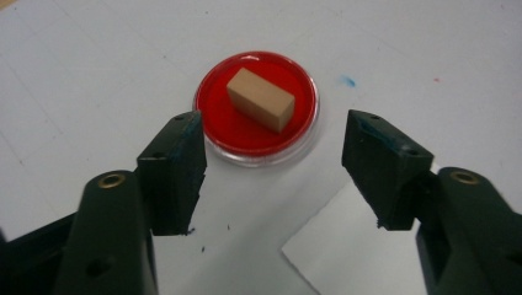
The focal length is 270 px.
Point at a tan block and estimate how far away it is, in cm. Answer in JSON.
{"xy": [261, 97], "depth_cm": 14.2}
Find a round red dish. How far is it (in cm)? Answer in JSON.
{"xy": [234, 125], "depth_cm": 16.4}
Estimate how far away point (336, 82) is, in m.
0.187
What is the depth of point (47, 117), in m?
0.190
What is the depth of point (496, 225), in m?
0.058
